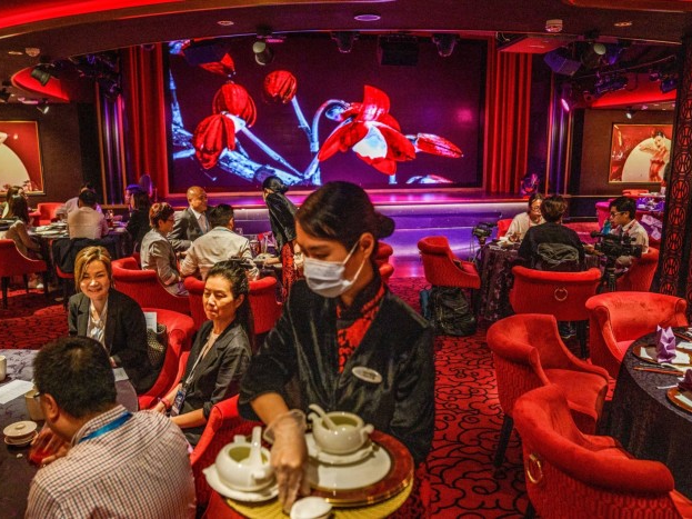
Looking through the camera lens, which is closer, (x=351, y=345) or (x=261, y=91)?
(x=351, y=345)

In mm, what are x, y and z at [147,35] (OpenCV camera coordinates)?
(-1763, -1989, 5070)

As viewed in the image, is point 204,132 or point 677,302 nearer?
point 677,302

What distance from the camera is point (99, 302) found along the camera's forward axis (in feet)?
9.49

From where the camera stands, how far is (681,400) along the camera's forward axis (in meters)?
2.16

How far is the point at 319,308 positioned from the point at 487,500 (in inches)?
79.5

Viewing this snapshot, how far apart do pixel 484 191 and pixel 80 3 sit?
8977 millimetres

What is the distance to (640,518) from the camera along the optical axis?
65.3 inches

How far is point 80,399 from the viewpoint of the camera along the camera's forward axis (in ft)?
4.77

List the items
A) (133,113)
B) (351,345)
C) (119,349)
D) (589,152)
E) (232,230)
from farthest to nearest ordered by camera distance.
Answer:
(589,152), (133,113), (232,230), (119,349), (351,345)

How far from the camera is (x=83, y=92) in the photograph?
10594mm

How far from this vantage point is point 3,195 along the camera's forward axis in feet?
37.0

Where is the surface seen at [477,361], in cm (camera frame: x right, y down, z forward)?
(108, 84, 471)

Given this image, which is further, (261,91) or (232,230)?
(261,91)

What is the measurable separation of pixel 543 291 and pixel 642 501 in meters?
2.93

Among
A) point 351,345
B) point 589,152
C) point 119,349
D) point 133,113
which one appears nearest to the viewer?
point 351,345

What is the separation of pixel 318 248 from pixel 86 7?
4.52m

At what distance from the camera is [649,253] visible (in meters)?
5.10

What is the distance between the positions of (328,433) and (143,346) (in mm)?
2065

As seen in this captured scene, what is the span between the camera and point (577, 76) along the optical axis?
11.3 metres

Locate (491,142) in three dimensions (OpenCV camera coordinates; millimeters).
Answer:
(2987, -2393, 11773)

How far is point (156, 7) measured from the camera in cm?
428

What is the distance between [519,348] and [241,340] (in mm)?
1268
